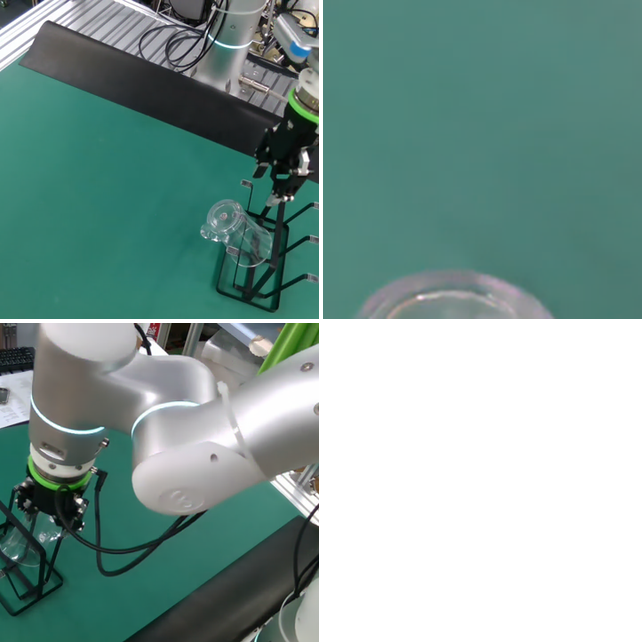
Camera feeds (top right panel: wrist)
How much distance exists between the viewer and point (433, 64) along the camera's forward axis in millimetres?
473

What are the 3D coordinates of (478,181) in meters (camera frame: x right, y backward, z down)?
(-0.002, -0.451, 0.011)

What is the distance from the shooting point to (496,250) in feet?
1.441

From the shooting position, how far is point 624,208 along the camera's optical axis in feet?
1.442

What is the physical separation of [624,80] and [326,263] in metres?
0.173

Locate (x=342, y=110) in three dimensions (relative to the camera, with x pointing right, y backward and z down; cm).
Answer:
(-7.2, -47.1, -2.5)

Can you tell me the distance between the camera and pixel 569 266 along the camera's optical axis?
1.422 feet

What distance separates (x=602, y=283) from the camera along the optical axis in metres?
0.430

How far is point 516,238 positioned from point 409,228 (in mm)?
53

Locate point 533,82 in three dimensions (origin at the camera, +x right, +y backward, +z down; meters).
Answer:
(0.025, -0.464, -0.039)

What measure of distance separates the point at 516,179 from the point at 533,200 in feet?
0.043

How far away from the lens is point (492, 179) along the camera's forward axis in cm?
45.1

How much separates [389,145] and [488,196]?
0.058m

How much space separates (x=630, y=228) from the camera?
0.436 metres

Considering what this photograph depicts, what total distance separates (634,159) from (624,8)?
7.9 centimetres

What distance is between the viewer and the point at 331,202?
0.456 meters

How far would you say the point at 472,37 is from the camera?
475 millimetres

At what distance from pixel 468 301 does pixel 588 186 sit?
15.3cm
